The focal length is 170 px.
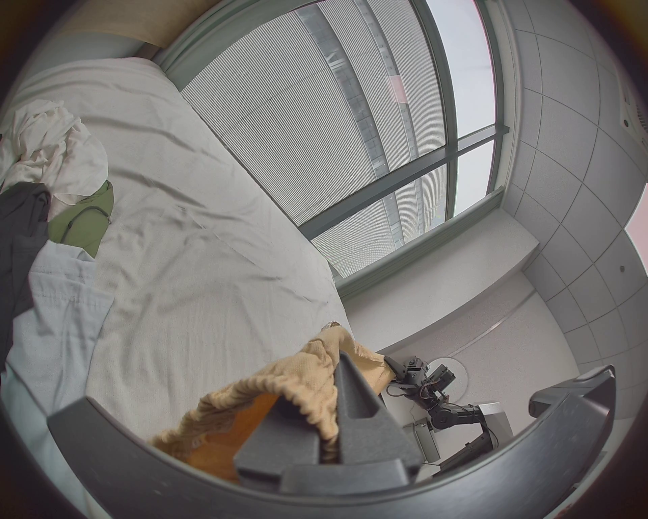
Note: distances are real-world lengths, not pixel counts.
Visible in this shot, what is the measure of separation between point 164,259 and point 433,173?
6.510 feet

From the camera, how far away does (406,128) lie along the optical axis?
110.2 centimetres

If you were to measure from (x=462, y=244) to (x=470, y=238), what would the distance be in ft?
0.50

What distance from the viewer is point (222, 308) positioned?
354mm

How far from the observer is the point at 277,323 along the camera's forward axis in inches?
20.02

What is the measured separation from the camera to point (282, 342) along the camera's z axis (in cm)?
48.0

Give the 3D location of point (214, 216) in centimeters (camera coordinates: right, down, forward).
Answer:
(-32.7, -13.1, 46.2)

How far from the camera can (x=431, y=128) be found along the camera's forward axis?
112.5cm

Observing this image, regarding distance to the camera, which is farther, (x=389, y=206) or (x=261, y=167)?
(x=389, y=206)

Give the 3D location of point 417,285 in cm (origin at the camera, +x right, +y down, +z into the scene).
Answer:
(112.5, 30.4, 193.3)

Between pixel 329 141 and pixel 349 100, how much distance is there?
0.31 metres

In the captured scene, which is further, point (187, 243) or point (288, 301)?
point (288, 301)

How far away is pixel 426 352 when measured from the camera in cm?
206.1

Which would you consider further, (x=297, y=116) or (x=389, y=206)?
(x=389, y=206)

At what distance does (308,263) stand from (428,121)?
1.52 m

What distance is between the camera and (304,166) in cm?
115.3

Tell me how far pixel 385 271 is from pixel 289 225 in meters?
1.33

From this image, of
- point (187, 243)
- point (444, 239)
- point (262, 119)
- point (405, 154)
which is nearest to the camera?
point (187, 243)

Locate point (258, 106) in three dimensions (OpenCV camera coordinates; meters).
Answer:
(-0.385, -0.900, 0.781)

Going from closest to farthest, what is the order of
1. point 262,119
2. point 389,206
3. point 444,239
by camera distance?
point 262,119, point 389,206, point 444,239

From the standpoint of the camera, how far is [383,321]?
75.81 inches

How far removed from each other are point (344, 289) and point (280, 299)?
1490 millimetres

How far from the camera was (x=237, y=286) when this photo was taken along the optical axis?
430mm
